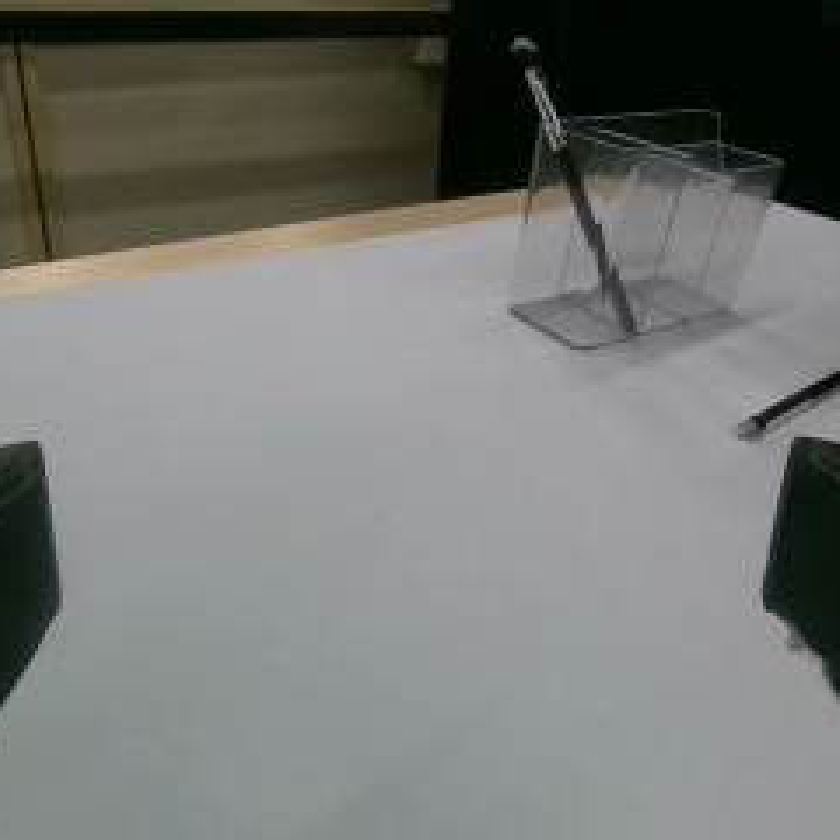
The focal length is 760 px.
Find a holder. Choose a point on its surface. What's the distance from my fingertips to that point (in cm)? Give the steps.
Where the fingertips would meet: pixel (398, 471), depth ≈ 11.4 cm
Holder: pixel (624, 278), depth ≈ 37.1 cm
Ahead = object depth - fingertip depth = 37.1 - 11.4 = 25.7 cm
Right of the fingertips ≈ 13.3 cm
Down from the fingertips ≈ -7.7 cm
Distance = sqrt(ahead^2 + right^2 + down^2) = sqrt(25.7^2 + 13.3^2 + (-7.7)^2) = 29.9 cm
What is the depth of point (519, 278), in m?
0.405
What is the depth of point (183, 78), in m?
1.487
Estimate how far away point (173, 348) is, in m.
0.364
